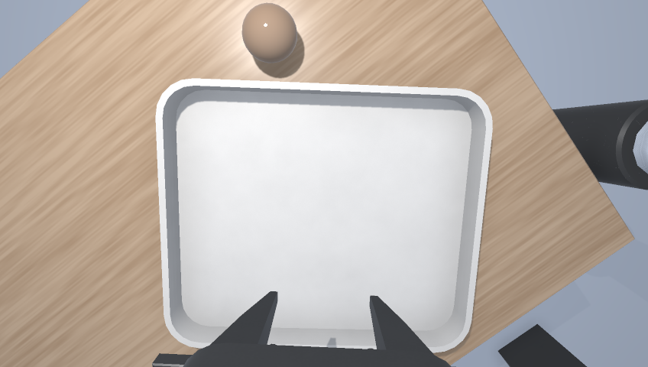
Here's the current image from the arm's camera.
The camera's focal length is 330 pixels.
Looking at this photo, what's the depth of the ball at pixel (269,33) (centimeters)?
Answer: Approximately 26.6 centimeters.
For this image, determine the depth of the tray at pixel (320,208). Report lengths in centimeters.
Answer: It's roughly 33.4 centimeters from the lens.
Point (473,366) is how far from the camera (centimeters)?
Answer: Depth: 142.1 centimeters.
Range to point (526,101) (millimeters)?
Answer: About 325 millimeters.
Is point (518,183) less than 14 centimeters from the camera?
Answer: No.
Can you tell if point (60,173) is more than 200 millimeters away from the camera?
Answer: Yes.
